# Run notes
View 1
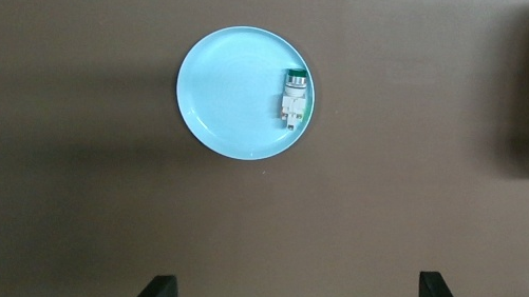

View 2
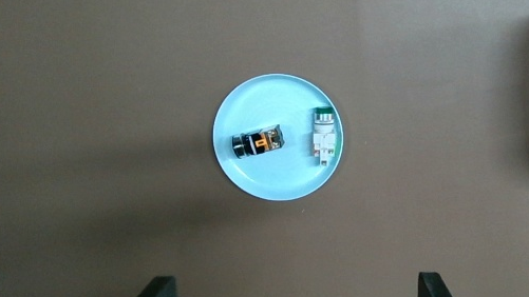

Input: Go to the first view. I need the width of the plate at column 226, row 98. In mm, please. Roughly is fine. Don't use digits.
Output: One hundred eighty-nine millimetres
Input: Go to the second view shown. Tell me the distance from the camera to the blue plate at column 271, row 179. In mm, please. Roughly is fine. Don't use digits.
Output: Six hundred eight millimetres
